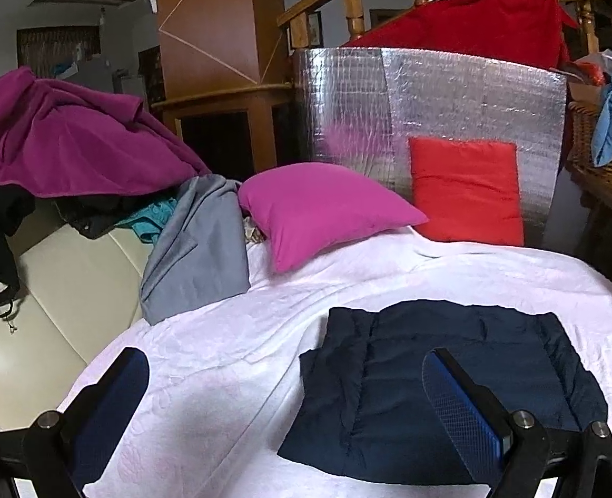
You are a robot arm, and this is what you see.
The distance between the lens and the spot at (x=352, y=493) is 12.7in.
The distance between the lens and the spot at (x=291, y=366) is 20.3in.
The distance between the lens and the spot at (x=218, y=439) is 15.8in.
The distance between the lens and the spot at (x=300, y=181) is 31.1in.
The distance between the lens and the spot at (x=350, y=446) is 13.1in.
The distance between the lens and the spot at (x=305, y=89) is 43.0in.
